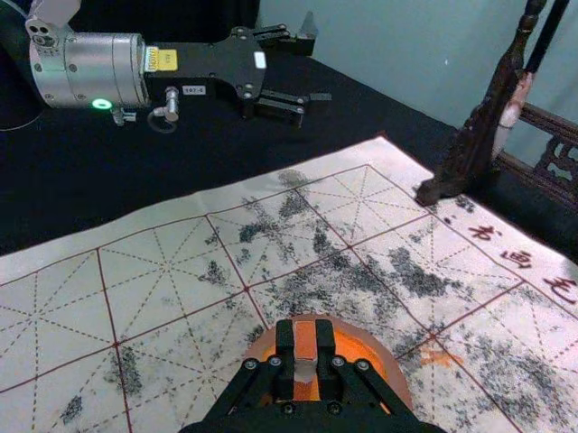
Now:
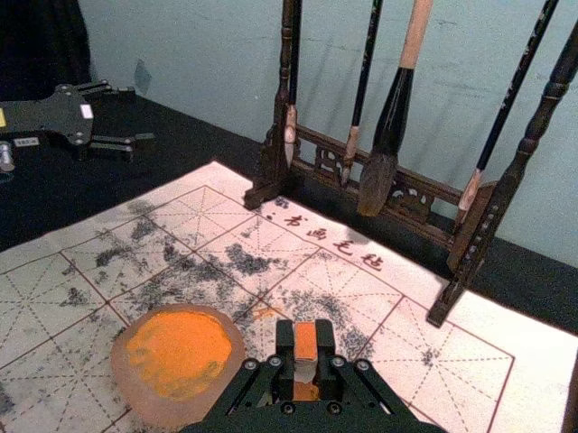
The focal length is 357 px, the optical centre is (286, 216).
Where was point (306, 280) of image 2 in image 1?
[501, 325]
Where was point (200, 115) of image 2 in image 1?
[367, 79]
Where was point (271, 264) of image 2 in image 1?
[448, 288]
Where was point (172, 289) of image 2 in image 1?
[320, 290]
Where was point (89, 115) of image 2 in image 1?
[262, 65]
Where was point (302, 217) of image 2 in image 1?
[493, 230]
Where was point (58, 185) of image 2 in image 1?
[213, 140]
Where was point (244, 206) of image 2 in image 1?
[415, 199]
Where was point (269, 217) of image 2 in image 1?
[448, 221]
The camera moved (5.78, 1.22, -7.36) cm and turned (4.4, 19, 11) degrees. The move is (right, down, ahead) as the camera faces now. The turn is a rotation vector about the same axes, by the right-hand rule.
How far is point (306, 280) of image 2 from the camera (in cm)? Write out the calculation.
In image 1: (501, 325)
Lens distortion: small
With the camera's turn undone = (501, 325) rotated by (-4.4, -19, -11) degrees = (382, 311)
Shift in x = 382 - 306 = 76 px
Pixels from centre = 382 - 286 = 96 px
Depth = (focal length * move right - pixels from centre * move ahead) / shift = (357 * 5.78 - 96 * (-7.36)) / 76 = (2063.46 - (-706.56)) / 76 = 2770.02 / 76 = 36.4 cm
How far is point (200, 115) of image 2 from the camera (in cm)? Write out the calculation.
In image 1: (367, 79)
Lens distortion: small
With the camera's turn undone = (367, 79) rotated by (-4.4, -19, -11) degrees = (223, 109)
Shift in x = 223 - 200 = 23 px
Pixels from centre = 223 - 286 = -63 px
Depth = (focal length * move right - pixels from centre * move ahead) / shift = (357 * 5.78 - (-63) * (-7.36)) / 23 = (2063.46 - 463.68) / 23 = 1599.78 / 23 = 69.6 cm
